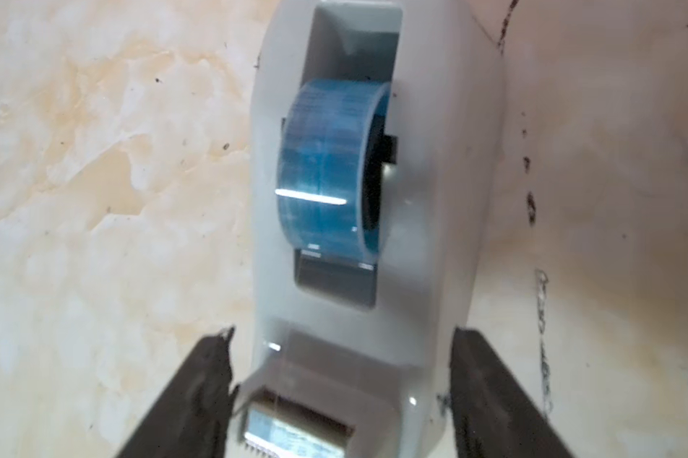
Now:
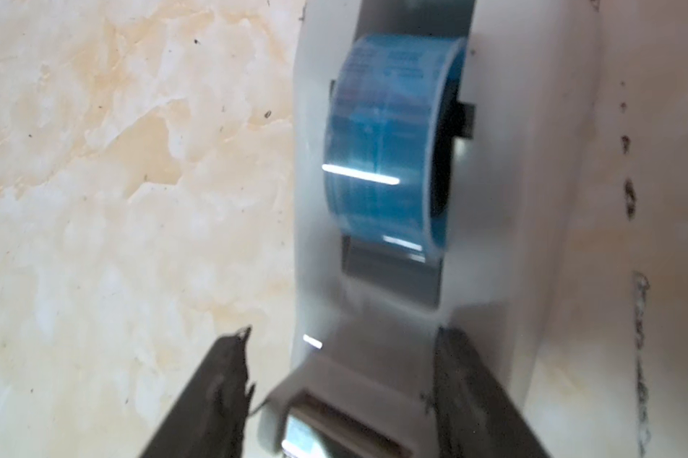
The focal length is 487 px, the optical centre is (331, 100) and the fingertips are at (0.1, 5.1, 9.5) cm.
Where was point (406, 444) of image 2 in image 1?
[349, 423]
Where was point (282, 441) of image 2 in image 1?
[244, 432]
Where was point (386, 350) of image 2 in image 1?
[333, 347]
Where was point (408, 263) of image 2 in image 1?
[356, 270]
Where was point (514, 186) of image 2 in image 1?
[431, 202]
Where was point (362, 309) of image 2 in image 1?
[313, 315]
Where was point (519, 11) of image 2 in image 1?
[430, 61]
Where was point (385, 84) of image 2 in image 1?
[326, 121]
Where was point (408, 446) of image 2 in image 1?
[351, 424]
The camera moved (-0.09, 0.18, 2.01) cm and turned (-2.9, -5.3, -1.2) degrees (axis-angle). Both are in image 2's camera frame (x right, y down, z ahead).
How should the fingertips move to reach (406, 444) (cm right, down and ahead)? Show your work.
Match in image 1: (349, 423)
Lens distortion: small
Without the rotation = (349, 423) rotated by (2.9, 5.3, 1.2) degrees = (387, 391)
Shift in y = 391 - 444 = -53 px
Pixels from centre = 391 - 100 = 291 px
Depth = (focal length × move down - pixels from centre × move ahead) / shift = (487 × 0.18 - 291 × 2.01) / (-53) = (87.66 - 584.91) / (-53) = -497.25 / (-53) = 9.4 cm
Right of the camera ≈ 1.4 cm
Down from the camera ≈ 6.2 cm
Offset = (right, down, depth) - fingertips = (1.4, 6.2, 9.4) - (0.1, 5.1, 9.5) = (1.3, 1.1, -0.1) cm
Is that point where the fingertips would close? yes
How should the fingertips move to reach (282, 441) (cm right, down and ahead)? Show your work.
Match in image 1: (244, 432)
Lens distortion: small
Without the rotation = (244, 432) rotated by (2.9, 5.3, 1.2) degrees = (286, 392)
Shift in y = 392 - 441 = -49 px
Pixels from centre = 392 - 100 = 292 px
Depth = (focal length × move down - pixels from centre × move ahead) / shift = (487 × 0.18 - 292 × 2.01) / (-49) = (87.66 - 586.92) / (-49) = -499.26 / (-49) = 10.2 cm
Right of the camera ≈ -1.1 cm
Down from the camera ≈ 6.7 cm
Offset = (right, down, depth) - fingertips = (-1.1, 6.7, 10.2) - (0.1, 5.1, 9.5) = (-1.2, 1.6, 0.7) cm
Is that point where the fingertips would close? maybe
